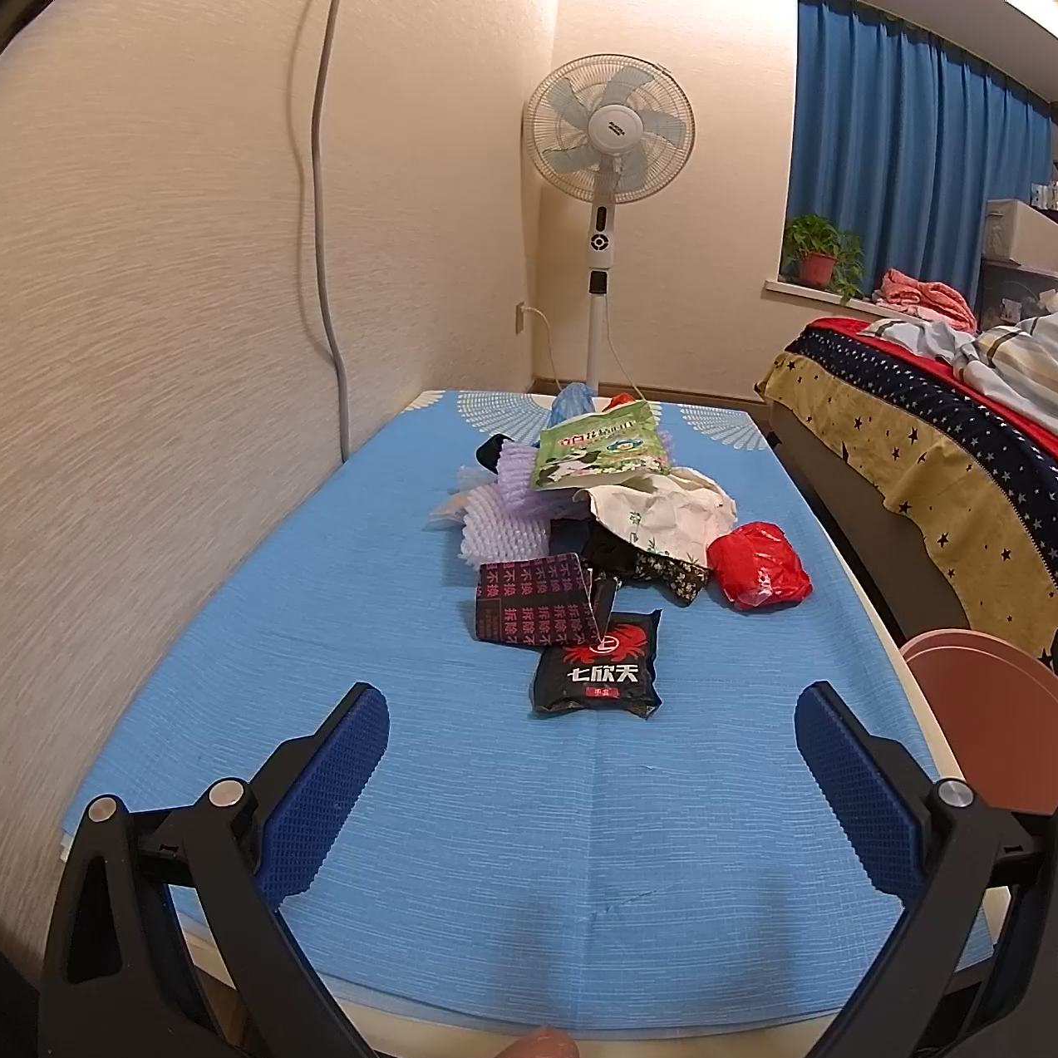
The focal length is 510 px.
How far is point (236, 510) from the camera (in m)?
0.311
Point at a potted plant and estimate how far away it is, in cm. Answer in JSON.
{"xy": [820, 248], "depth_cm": 150.7}
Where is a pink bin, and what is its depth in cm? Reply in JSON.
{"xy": [1001, 714], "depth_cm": 36.0}
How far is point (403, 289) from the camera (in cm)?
54.8
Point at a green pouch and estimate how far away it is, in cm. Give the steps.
Location: (604, 449)
Opposite edges: (532, 469), (660, 436)
Apparent span = √((660 - 532)² + (469 - 436)²) = 132 px
Real span ≈ 9.8 cm
Distance = focal length · real span / apparent span = 510 · 9.8 / 132 = 37.9 cm
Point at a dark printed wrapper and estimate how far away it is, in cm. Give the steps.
Location: (528, 597)
Opposite edges: (535, 559), (543, 648)
Apparent span = √((543 - 535)² + (648 - 559)²) = 89 px
Real span ≈ 5.2 cm
Distance = focal length · real span / apparent span = 510 · 5.2 / 89 = 29.8 cm
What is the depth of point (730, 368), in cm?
161.9
